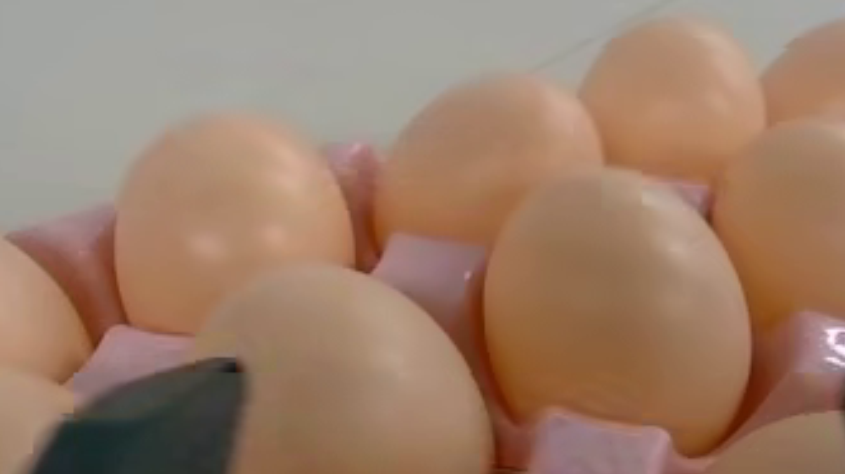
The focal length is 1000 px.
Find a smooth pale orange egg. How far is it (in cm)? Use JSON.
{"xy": [617, 320], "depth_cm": 13.0}
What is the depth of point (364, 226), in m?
0.175
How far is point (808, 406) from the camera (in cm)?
13.5
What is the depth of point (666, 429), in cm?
13.0
